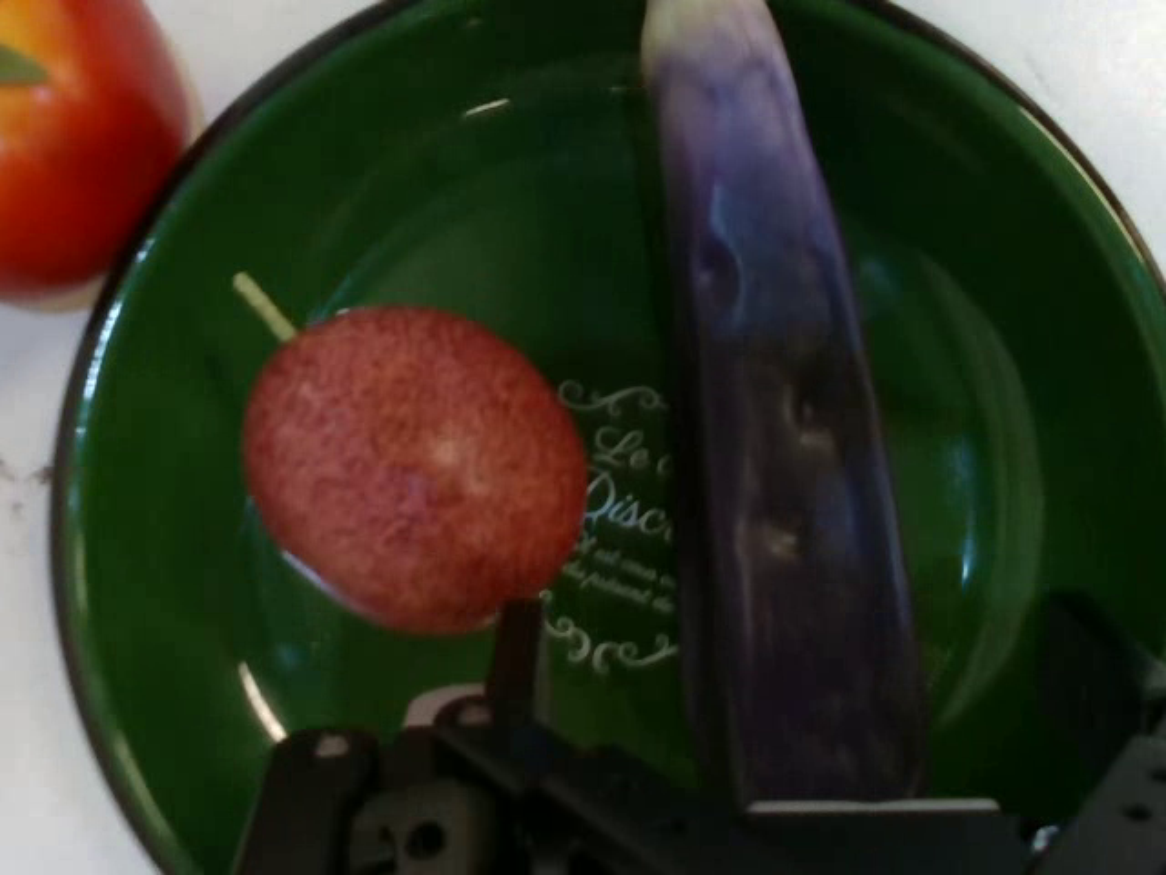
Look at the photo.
If you stood facing the lens, would the red-orange fruit at pixel (73, 148) be on your right compared to the round red speckled fruit at pixel (418, 467)?
yes
A pointer held at the red-orange fruit at pixel (73, 148) should indicate the round red speckled fruit at pixel (418, 467). Which way in the image does it aim horizontally, right or left?
right
